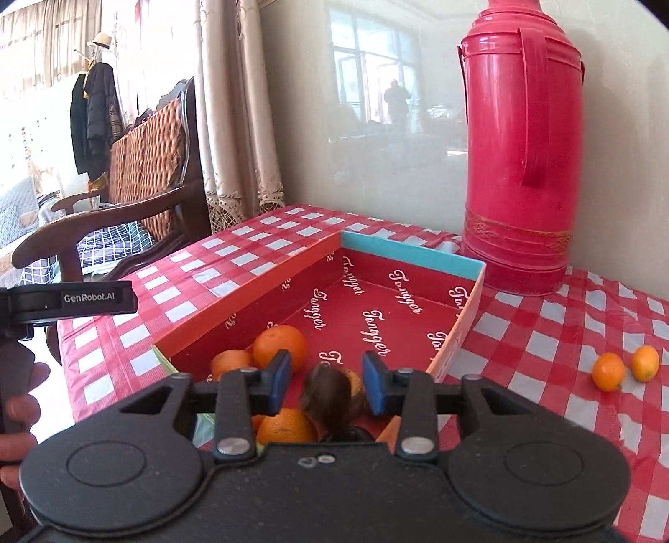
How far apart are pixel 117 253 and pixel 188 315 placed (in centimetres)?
72.9

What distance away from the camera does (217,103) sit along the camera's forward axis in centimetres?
57.0

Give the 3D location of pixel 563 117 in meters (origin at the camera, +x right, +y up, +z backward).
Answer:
(0.227, 0.159, -0.200)

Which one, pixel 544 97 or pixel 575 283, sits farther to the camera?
pixel 575 283

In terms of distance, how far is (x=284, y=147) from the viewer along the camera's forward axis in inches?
26.78

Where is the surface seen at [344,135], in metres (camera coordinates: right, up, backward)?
(0.036, 0.292, -0.559)

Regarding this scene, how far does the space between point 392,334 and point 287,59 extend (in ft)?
2.103

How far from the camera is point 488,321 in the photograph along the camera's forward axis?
10.73 inches

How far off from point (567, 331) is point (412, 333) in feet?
0.534

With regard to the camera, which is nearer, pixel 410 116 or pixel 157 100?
pixel 410 116

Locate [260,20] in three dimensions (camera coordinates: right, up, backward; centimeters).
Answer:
(-14.7, 59.1, -49.8)

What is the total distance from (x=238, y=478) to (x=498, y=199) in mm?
329

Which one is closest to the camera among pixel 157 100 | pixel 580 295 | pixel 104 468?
pixel 104 468

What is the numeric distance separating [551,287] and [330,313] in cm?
25.8

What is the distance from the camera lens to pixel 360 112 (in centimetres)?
51.3

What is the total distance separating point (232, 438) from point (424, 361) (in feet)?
0.675

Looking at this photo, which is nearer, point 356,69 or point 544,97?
point 544,97

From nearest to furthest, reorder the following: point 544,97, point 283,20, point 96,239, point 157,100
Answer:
point 544,97 → point 283,20 → point 96,239 → point 157,100

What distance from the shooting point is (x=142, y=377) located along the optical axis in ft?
0.794

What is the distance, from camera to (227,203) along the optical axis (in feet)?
2.212

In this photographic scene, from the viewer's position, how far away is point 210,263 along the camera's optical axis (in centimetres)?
43.8

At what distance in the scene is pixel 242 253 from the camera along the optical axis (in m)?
0.456

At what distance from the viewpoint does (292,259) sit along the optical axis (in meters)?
0.294
